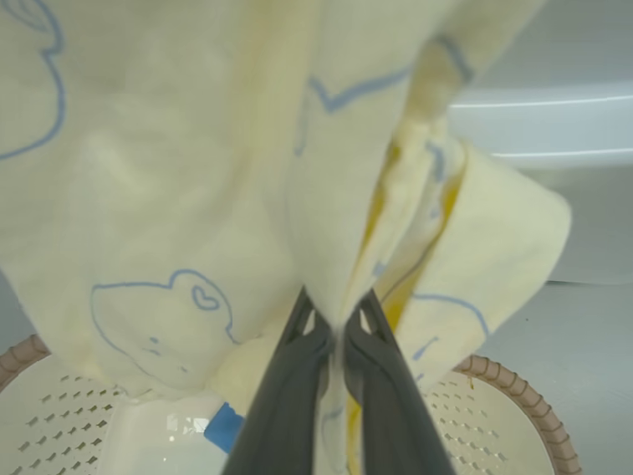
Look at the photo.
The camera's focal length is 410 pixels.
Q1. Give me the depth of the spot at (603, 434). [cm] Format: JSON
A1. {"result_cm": 37.3}

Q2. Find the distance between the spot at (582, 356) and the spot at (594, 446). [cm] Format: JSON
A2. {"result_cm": 8.2}

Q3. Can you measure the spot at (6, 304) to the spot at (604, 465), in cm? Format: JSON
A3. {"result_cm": 54.5}

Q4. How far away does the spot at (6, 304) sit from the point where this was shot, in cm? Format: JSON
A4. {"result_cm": 33.6}

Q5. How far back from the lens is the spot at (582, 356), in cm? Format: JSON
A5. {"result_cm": 39.0}

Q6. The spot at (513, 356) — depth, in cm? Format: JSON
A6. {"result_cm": 37.9}

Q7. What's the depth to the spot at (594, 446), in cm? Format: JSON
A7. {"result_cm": 36.9}

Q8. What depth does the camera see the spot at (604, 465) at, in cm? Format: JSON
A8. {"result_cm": 36.6}

